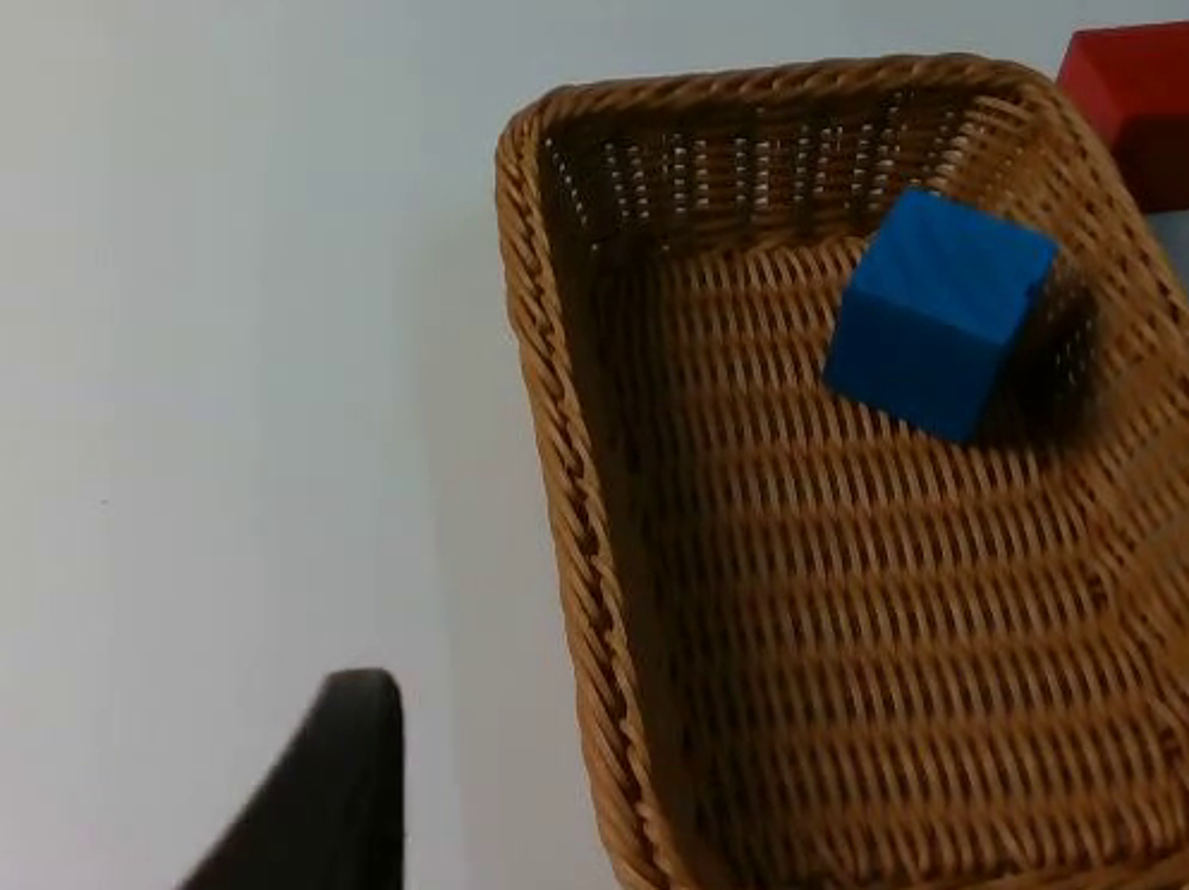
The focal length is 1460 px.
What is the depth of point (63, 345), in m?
0.53
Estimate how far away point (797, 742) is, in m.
0.41
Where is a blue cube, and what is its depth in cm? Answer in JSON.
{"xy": [938, 314], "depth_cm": 43.9}
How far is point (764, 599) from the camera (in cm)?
44.1
